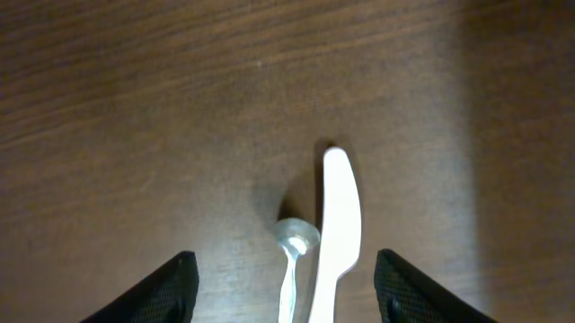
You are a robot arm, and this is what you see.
The white knife at pixel (x=340, y=245): how far in front of the fingers, along the direction the hand points (centimetres)? Digits only.
=> 6.0
The spoon at pixel (x=296, y=232): how far in front of the fingers, along the direction the hand points (centimetres)? Digits only.
=> 6.3
Determine whether the white knife at pixel (x=340, y=245) is positioned to the right of the gripper in the frame.
=> yes
Estimate the left/right move needed to align the gripper with the spoon at pixel (x=296, y=232). Measure in centimetres. Digits only. Count right as positive.
=> 0.6
